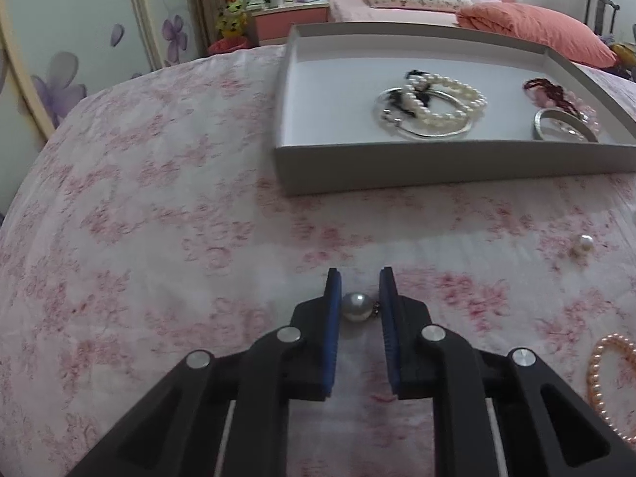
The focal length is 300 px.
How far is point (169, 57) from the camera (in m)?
1.163
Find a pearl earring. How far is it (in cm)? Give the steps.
Position in the image: (357, 306)
Opposite edges: (359, 292), (359, 322)
Span in the image = 322 - 292 = 30 px
Real span ≈ 1.3 cm
Depth = focal length · real span / span in the image = 300 · 1.3 / 30 = 13.0 cm
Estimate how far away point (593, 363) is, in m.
0.098
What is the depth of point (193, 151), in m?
0.185
